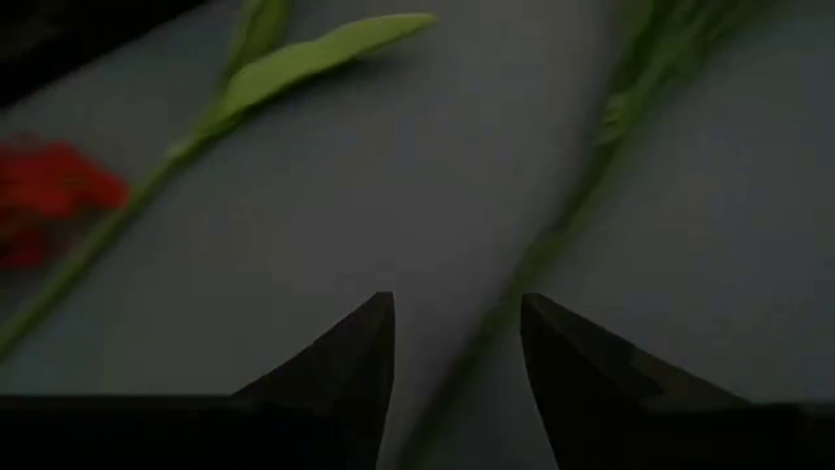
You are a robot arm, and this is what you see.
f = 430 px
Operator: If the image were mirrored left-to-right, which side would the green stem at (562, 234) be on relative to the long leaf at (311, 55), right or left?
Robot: left
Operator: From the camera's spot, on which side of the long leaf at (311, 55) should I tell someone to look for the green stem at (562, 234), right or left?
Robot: right
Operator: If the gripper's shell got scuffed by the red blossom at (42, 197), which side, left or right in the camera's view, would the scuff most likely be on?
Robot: left
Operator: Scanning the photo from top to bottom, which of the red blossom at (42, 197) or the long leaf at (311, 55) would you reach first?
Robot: the long leaf
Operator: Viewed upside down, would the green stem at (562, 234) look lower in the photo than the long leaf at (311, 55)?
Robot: no
